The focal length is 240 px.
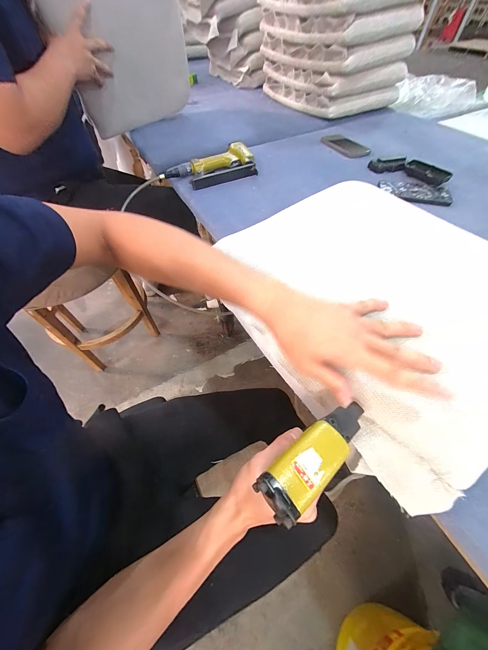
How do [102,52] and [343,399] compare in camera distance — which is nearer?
[343,399]

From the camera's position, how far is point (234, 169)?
653mm

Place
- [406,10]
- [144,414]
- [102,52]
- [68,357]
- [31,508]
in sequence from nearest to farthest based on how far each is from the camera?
1. [31,508]
2. [144,414]
3. [102,52]
4. [406,10]
5. [68,357]

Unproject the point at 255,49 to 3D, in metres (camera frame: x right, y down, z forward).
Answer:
(0.050, -1.194, 1.046)

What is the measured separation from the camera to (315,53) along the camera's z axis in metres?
0.791

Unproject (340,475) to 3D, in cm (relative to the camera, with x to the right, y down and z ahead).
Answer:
(32.1, 50.1, 80.4)

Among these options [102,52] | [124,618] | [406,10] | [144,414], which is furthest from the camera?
[406,10]

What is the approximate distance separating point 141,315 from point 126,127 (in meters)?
0.687

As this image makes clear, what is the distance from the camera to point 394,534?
2.669 ft

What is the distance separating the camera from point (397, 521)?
829 mm

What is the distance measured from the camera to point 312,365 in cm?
26.3

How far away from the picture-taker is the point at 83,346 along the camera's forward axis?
0.980m

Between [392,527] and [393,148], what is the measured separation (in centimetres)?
127.1

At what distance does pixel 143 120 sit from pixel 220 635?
5.364 feet

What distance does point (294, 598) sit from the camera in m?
0.763

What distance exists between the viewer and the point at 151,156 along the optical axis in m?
0.811

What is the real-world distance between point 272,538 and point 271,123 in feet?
3.875

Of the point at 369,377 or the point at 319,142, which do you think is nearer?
the point at 369,377

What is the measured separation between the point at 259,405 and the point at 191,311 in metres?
0.921

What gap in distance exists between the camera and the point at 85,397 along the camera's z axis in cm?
109.1

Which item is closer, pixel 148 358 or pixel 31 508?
pixel 31 508

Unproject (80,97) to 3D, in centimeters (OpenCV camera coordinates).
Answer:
(-48.9, -68.0, 72.3)

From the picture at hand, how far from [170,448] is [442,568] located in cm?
98.2
